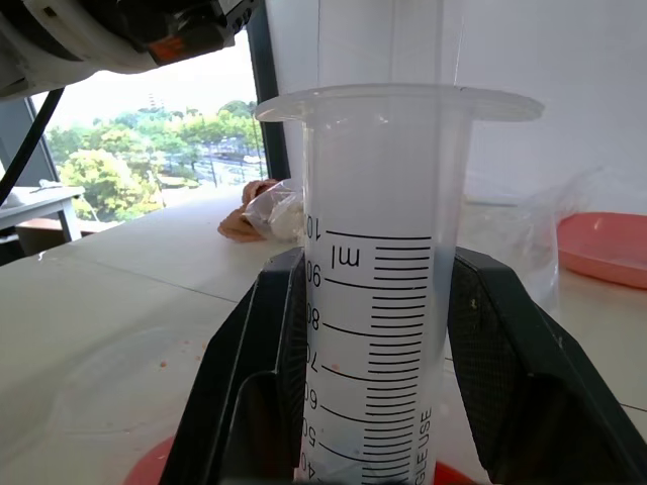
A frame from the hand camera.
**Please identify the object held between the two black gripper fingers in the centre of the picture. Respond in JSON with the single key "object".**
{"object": "large plastic syringe"}

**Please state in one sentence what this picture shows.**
A robotic gripper with black fingers holds a large, translucent plastic syringe upright above a white table.

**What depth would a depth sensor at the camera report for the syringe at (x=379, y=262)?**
7.7cm.

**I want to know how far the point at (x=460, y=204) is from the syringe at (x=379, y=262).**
2.2cm.

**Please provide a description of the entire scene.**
A black two-fingered gripper grasps a translucent syringe with black graduation marks, which appear upside down, over a pale work surface. Clear plastic bags, a crumpled brown item and a pinkish-red dish-like object rest on the surface behind it. A window on the left looks out onto green trees, and a plain white wall or panel stands at the back.

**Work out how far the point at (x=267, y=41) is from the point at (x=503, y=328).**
89.8cm.

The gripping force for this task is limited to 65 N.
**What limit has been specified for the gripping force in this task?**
The gripping force is limited to 65 N.

